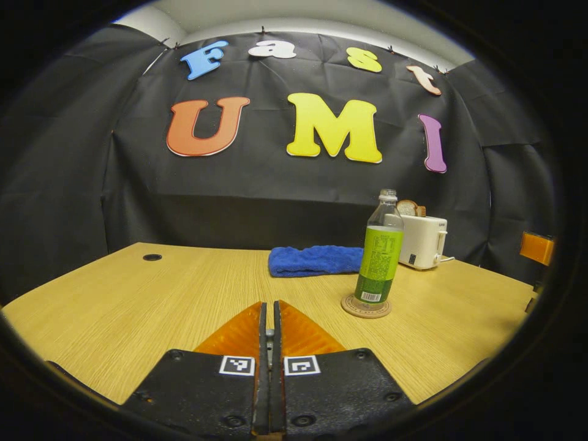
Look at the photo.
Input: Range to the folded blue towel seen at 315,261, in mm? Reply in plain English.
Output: From the lens, the folded blue towel seen at 315,261 is about 435 millimeters away.
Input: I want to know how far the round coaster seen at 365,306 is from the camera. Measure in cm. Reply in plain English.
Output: From the viewpoint of this photo, the round coaster seen at 365,306 is 25.4 centimeters away.
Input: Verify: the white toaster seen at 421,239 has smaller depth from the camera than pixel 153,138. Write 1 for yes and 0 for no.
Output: 1
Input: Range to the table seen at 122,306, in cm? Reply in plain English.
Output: Along the camera's viewing axis, the table seen at 122,306 is 16.9 centimeters out.
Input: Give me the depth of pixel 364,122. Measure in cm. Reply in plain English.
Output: Pixel 364,122 has a depth from the camera of 59.3 centimeters.
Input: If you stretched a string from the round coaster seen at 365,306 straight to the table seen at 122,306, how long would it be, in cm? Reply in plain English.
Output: distance from the round coaster seen at 365,306 to the table seen at 122,306 is roughly 35.9 centimeters
